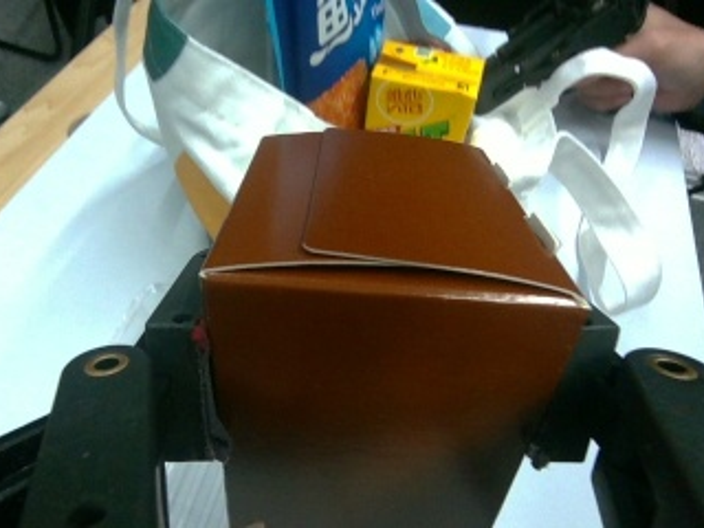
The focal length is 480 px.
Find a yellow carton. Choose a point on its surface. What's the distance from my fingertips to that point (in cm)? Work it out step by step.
Where the fingertips would meet: pixel (357, 272), depth: about 11.2 cm
Yellow carton: pixel (423, 78), depth: about 28.1 cm
Forward = object depth - fingertip depth = 28.1 - 11.2 = 16.9 cm
Right of the fingertips: about 5.4 cm
Down from the fingertips: about -11.2 cm
Straight-line distance = sqrt(forward^2 + right^2 + down^2) = sqrt(16.9^2 + 5.4^2 + (-11.2)^2) = 21.0 cm
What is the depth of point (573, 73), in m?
0.33
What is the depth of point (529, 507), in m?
0.25
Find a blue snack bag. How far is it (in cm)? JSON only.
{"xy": [326, 31], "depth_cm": 25.1}
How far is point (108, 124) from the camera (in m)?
0.42
